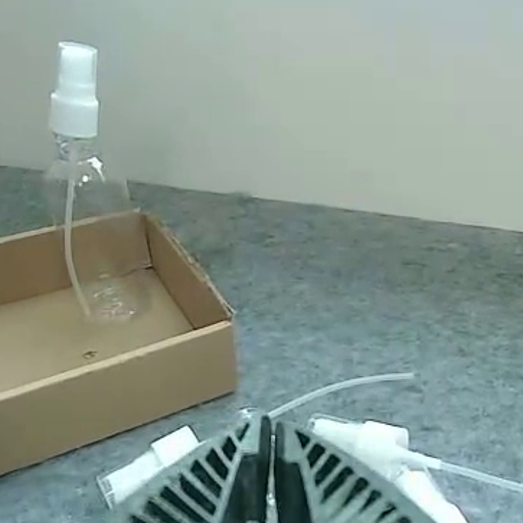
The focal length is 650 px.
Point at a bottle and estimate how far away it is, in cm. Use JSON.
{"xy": [81, 189], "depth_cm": 33.7}
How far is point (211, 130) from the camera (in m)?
0.503
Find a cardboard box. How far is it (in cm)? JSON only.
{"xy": [55, 381], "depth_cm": 26.6}
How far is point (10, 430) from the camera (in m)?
0.267
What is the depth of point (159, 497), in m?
0.103
